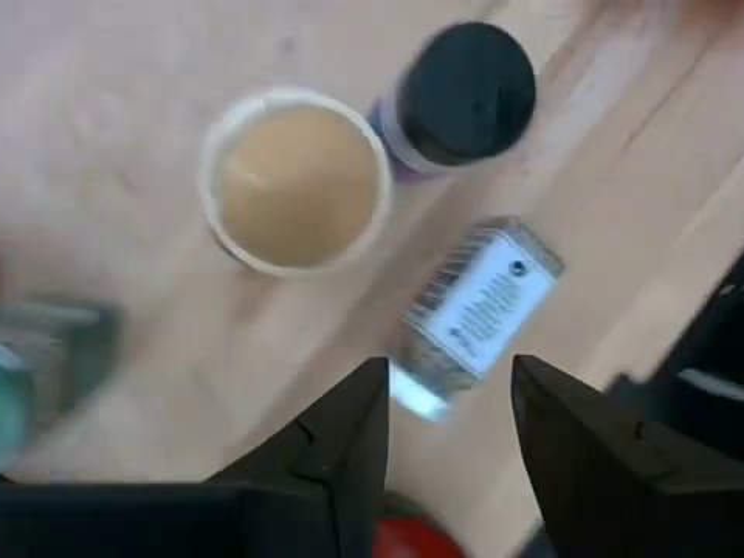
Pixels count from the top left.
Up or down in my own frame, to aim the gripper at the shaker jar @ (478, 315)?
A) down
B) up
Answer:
A
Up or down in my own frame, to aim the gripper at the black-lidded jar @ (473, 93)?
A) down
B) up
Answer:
B
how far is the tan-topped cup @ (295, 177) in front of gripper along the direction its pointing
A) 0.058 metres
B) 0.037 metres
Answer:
A
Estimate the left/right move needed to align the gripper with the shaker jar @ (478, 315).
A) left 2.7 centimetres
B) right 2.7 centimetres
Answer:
B
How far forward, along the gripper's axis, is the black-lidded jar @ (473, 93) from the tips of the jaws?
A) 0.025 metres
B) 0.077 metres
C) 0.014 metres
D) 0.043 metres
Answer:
B
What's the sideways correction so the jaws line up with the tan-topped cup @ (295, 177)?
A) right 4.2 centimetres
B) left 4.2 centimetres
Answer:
B
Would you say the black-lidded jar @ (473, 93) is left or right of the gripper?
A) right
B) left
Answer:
A
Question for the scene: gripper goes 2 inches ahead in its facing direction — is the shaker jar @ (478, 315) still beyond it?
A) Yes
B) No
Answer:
A
